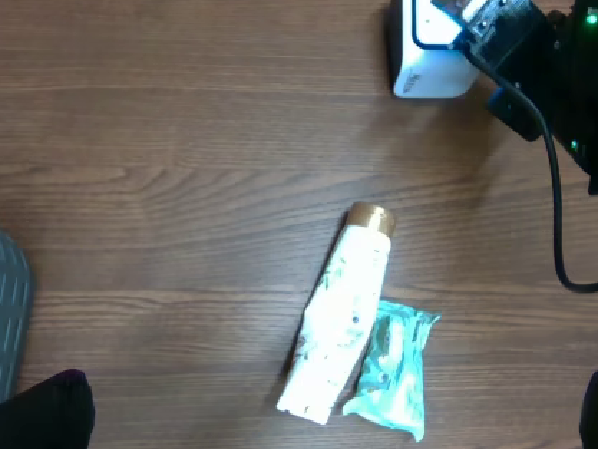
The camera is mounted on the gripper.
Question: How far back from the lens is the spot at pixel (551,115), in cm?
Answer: Maybe 34.2 centimeters.

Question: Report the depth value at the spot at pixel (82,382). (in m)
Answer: Its depth is about 0.096 meters.

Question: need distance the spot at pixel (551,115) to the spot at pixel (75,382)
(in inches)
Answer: Just about 14.2 inches.

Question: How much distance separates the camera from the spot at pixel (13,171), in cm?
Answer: It's about 47.0 centimeters away.

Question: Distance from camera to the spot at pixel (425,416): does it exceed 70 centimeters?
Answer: no

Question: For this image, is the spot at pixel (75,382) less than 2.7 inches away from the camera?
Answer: no

